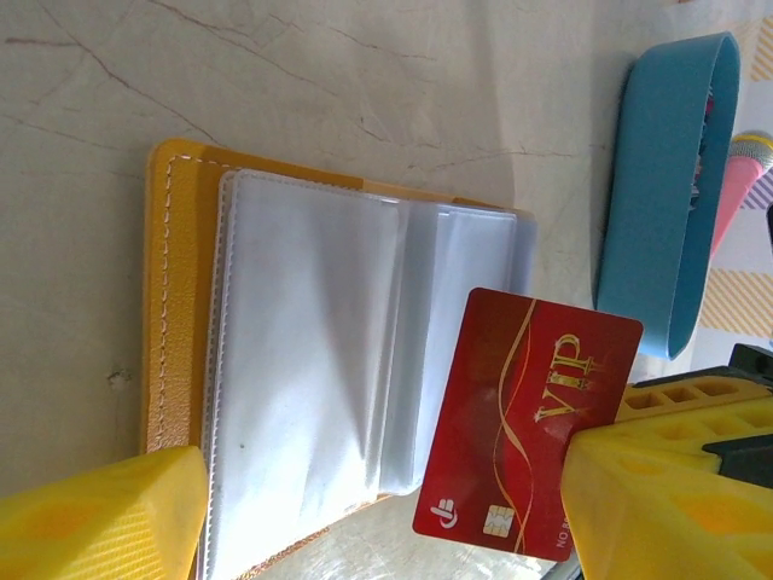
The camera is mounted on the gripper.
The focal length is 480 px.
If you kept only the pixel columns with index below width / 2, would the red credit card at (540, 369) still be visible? no
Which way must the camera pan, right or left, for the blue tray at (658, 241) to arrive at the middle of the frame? right
